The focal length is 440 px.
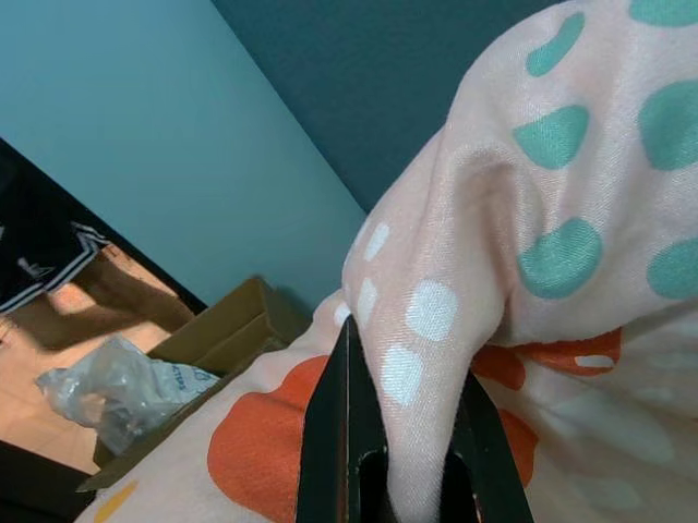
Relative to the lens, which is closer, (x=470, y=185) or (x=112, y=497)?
(x=470, y=185)

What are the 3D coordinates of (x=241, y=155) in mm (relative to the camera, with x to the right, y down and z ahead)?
(-194, -179, 794)

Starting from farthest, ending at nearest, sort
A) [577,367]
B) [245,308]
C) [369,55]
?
[245,308] > [369,55] > [577,367]

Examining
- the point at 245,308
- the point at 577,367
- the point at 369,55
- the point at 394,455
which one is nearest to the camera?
the point at 394,455

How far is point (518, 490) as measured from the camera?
0.205 feet

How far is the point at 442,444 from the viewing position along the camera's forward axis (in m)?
0.064

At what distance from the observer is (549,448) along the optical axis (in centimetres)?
10.9

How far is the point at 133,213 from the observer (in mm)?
811

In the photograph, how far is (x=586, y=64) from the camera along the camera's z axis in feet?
0.233

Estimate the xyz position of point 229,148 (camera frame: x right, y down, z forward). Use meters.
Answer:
(-0.213, -0.188, 0.783)

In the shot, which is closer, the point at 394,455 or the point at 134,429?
the point at 394,455

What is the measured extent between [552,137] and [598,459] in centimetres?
8.3

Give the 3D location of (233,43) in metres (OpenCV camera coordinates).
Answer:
(-0.179, -0.326, 0.679)

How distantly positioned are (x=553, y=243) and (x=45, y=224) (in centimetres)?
93.8

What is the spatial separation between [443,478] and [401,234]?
41 mm

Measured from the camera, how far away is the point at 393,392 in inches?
2.61

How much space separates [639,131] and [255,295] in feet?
2.876

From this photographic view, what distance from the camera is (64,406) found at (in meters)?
0.769

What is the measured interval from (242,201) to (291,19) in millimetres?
346

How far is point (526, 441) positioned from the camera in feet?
0.356

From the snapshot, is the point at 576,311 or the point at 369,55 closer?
the point at 576,311

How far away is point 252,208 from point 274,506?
79.4 centimetres

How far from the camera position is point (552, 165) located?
0.070m
